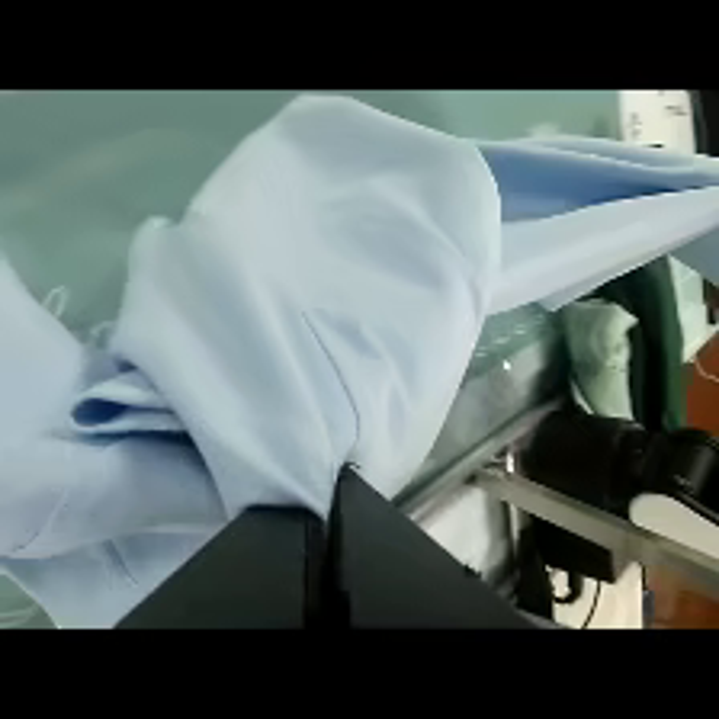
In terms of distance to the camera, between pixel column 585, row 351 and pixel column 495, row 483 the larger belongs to pixel column 585, row 351.
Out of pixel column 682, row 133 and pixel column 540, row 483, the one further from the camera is pixel column 682, row 133.
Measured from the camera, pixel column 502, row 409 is 25.3 in away.
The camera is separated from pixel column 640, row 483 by 24.2 in.
